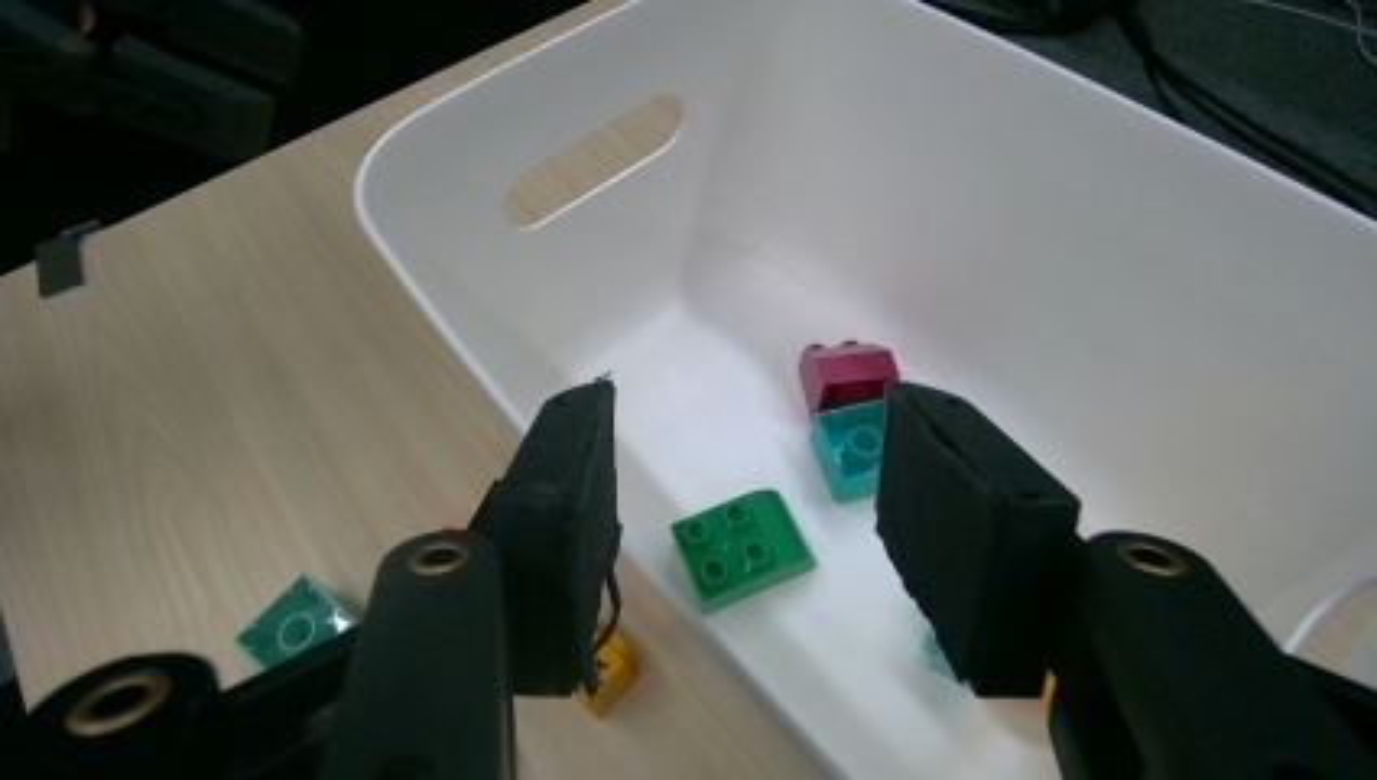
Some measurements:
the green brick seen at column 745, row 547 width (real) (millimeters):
43
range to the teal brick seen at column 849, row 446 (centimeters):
27
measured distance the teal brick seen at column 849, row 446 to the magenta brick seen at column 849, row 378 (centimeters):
3
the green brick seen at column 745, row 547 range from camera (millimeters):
257
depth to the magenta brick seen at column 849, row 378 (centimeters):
28
